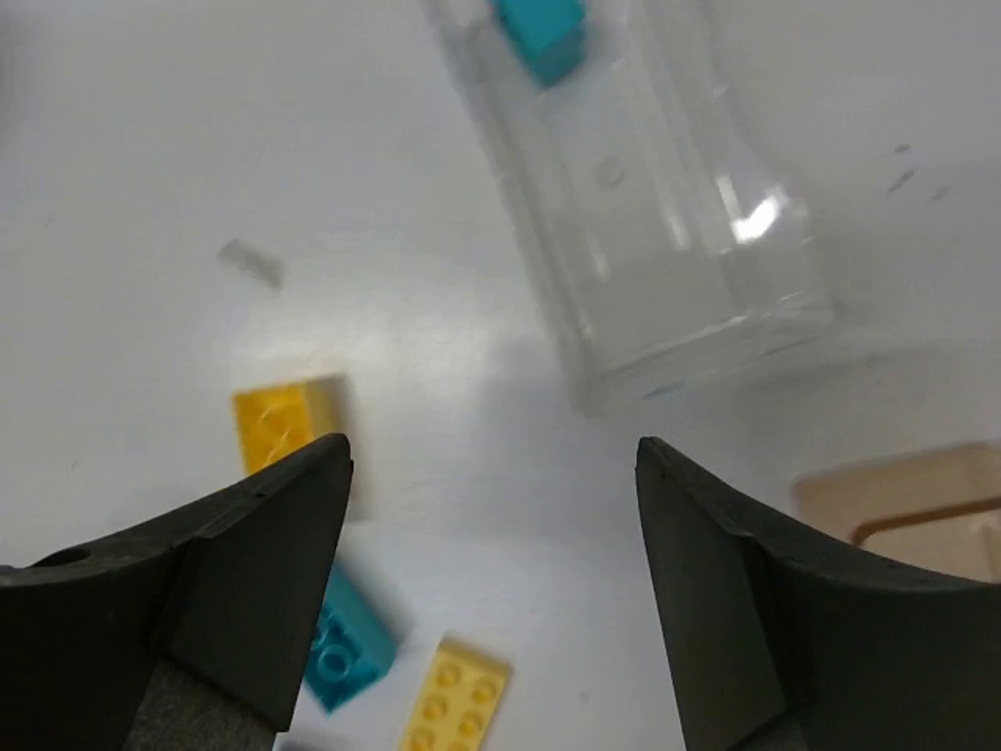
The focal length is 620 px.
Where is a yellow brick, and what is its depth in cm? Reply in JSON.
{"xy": [460, 695], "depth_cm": 25.2}
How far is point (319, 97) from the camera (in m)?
0.250
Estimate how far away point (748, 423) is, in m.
0.239
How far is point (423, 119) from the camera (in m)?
0.245
